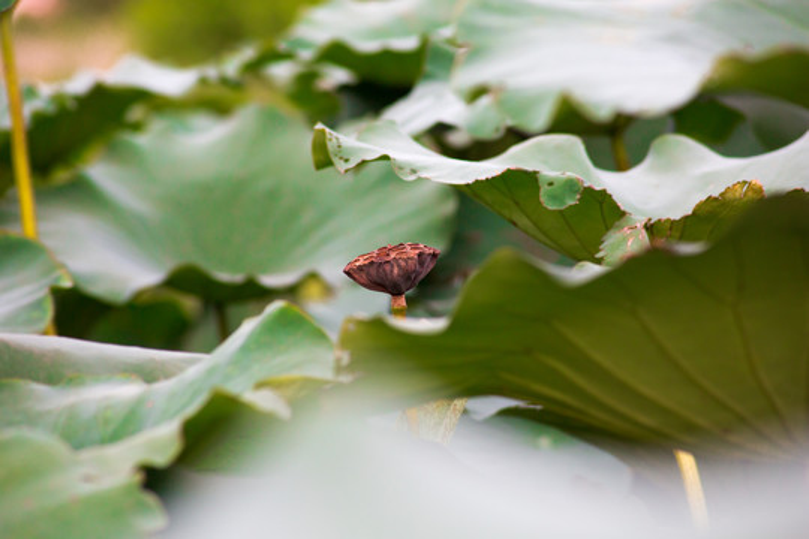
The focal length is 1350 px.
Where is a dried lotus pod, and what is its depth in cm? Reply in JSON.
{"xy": [393, 270], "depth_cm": 123.6}
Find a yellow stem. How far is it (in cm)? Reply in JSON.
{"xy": [692, 488], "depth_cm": 119.8}
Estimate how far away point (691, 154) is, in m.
1.56
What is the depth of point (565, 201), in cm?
135.8
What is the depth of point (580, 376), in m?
1.13
